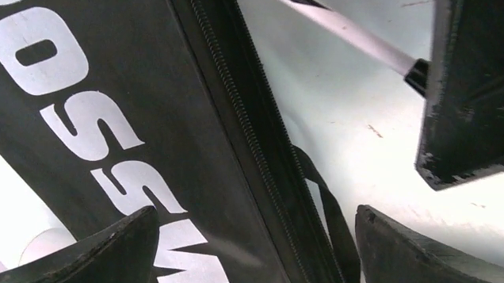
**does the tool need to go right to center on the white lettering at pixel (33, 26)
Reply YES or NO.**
NO

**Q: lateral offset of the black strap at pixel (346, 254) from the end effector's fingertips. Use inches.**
right 2.3

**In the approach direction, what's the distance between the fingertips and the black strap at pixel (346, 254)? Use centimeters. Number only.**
2.0

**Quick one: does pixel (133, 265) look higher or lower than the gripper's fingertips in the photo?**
lower

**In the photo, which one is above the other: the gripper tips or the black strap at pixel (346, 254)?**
the gripper tips

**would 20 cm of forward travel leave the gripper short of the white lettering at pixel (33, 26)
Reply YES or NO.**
NO

